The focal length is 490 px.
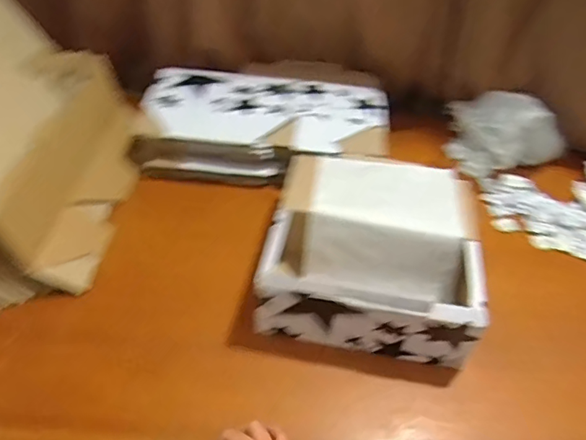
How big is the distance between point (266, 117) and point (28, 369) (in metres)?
0.56

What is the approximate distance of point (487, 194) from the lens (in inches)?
36.89

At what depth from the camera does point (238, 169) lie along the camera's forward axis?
87.8 centimetres

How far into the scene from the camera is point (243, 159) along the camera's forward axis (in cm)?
87.1

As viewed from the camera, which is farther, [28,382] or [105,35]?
[105,35]

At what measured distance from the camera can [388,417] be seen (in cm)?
61.8

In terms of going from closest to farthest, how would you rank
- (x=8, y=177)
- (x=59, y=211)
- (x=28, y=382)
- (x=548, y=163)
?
(x=28, y=382) < (x=8, y=177) < (x=59, y=211) < (x=548, y=163)

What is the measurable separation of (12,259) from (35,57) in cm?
32.6

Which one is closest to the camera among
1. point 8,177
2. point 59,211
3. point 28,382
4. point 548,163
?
point 28,382

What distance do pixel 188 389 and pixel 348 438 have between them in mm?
205

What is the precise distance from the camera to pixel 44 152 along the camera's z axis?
28.71 inches

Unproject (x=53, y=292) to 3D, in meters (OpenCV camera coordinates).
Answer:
(-0.340, 0.103, 0.698)

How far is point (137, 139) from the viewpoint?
2.856ft

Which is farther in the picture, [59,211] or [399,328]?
[59,211]

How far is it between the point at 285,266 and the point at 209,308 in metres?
0.13

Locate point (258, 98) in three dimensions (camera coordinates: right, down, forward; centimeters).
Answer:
(-6.6, -23.2, 94.0)

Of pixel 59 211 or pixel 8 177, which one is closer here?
pixel 8 177

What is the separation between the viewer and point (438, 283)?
69.1 centimetres

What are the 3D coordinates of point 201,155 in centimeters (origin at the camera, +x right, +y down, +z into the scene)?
(-16.3, -11.4, 87.4)

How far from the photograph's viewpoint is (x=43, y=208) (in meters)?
0.70

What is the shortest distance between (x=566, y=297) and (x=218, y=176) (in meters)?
0.60

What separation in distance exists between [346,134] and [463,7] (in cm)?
48.5

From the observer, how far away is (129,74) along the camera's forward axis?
3.741ft
